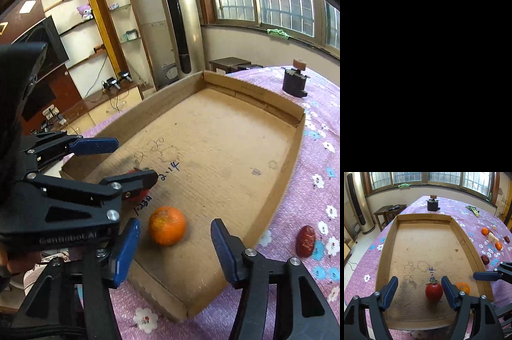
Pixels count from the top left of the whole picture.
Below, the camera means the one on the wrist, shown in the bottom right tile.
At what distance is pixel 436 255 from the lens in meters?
0.20

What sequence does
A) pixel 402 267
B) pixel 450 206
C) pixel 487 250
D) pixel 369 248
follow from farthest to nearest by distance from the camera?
pixel 450 206 > pixel 487 250 > pixel 369 248 > pixel 402 267

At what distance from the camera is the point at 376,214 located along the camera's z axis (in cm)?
107.1

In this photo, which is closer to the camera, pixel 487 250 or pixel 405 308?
pixel 405 308

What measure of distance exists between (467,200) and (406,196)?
109.4 cm

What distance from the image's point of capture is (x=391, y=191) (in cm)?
101.6

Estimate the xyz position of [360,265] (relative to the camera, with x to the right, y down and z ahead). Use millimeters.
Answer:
(-179, 26, 155)

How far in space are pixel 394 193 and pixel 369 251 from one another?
4.999ft

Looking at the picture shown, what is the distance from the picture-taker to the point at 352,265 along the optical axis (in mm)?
906

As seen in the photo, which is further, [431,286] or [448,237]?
[448,237]

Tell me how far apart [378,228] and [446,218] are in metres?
1.82

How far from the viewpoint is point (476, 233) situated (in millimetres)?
281

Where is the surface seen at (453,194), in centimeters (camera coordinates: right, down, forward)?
(45.4, -100.1, 98.3)

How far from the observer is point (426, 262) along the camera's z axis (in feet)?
0.58

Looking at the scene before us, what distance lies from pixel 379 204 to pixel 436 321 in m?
1.98

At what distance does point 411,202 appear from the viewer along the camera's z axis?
3.966 ft

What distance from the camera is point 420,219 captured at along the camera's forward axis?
0.27 meters
